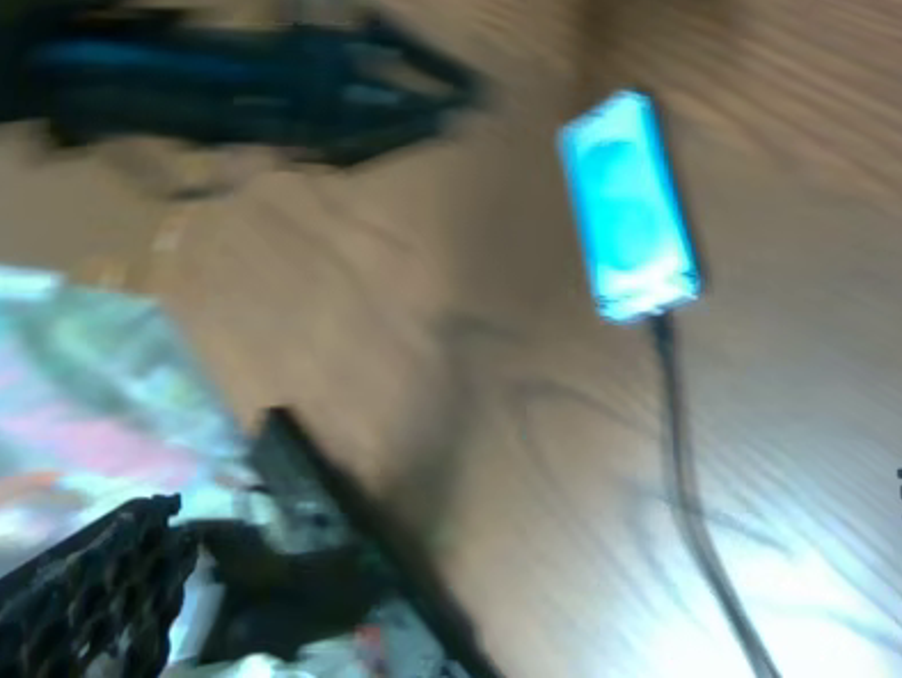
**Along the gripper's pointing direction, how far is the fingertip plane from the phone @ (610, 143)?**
0.419 m

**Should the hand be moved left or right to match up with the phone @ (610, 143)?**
right

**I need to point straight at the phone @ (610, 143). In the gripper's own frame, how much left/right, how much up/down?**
right: 0.058 m; down: 0.064 m

